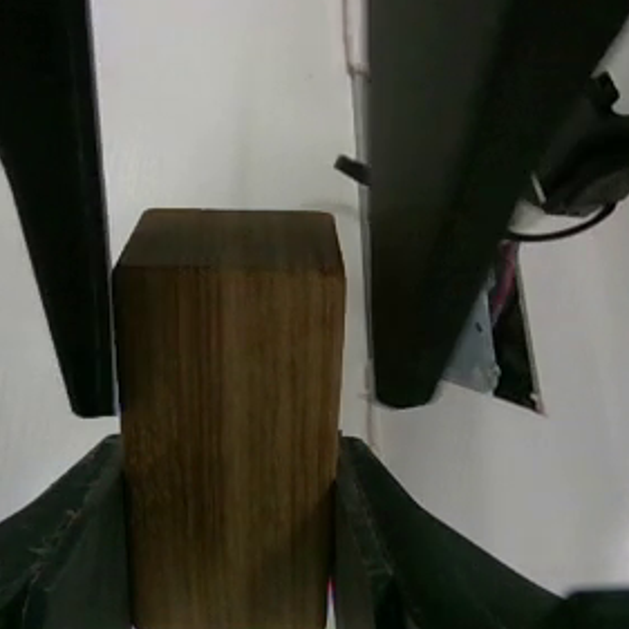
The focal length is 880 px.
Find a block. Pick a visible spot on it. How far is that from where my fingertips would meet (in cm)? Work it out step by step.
Where the fingertips would meet: pixel (232, 459), depth ≈ 14.9 cm
Block: pixel (227, 294), depth ≈ 11.3 cm
Forward = object depth - fingertip depth = 11.3 - 14.9 = -3.6 cm
Right of the fingertips ≈ 0.1 cm
Down from the fingertips ≈ -2.6 cm
Straight-line distance = √(forward² + right² + down²) = √((-3.6)² + 0.1² + (-2.6)²) = 4.4 cm
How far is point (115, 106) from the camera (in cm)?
42.3
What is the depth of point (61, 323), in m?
0.104
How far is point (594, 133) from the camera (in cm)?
38.7
